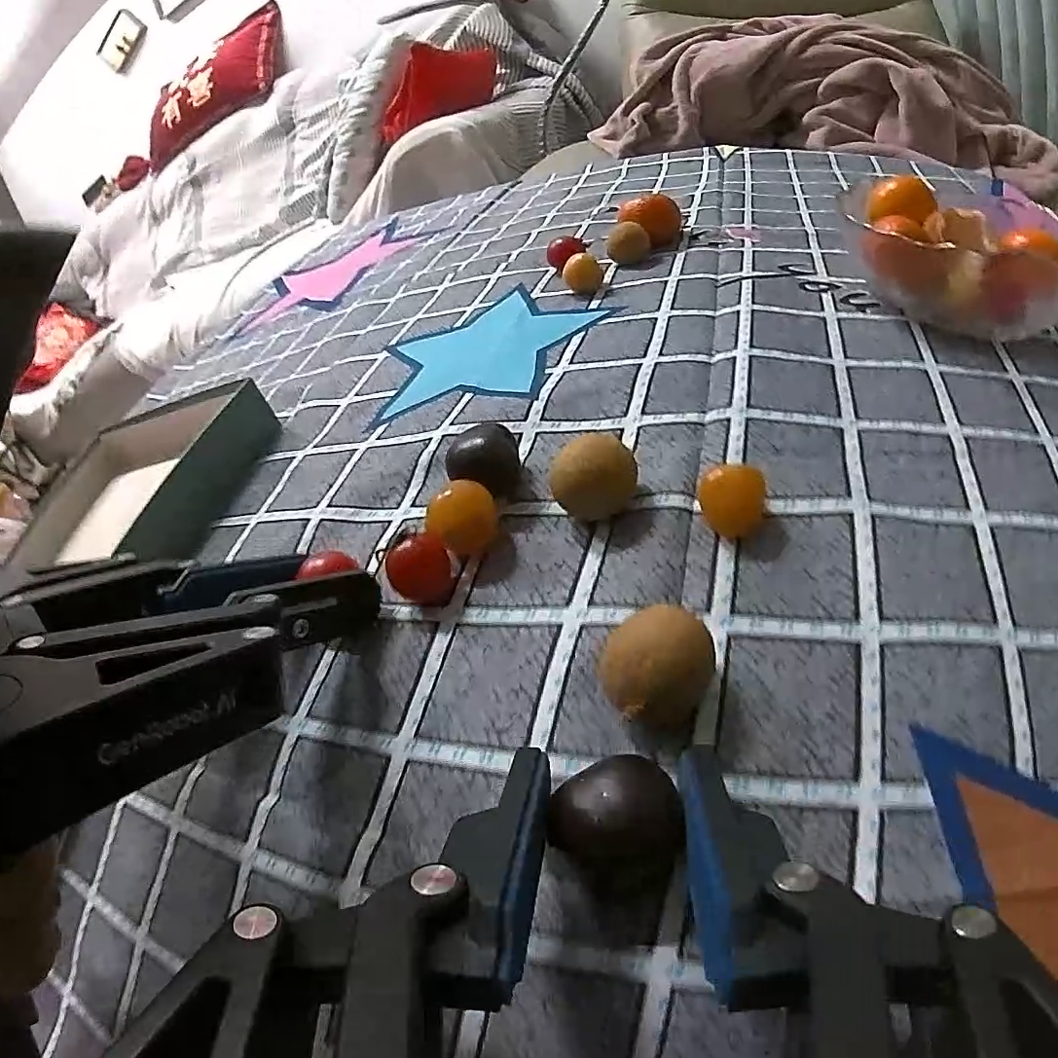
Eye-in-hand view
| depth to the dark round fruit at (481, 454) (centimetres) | 18.5 |
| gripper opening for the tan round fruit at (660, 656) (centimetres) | 2.4 |
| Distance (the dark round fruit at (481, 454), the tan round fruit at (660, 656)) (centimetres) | 10.0 |
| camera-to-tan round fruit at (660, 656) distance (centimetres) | 12.5 |
